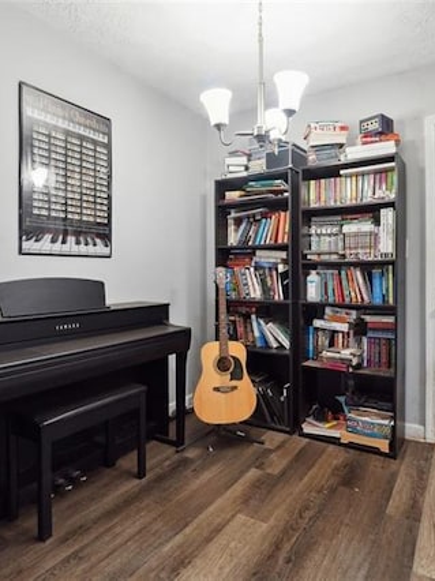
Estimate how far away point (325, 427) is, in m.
2.607
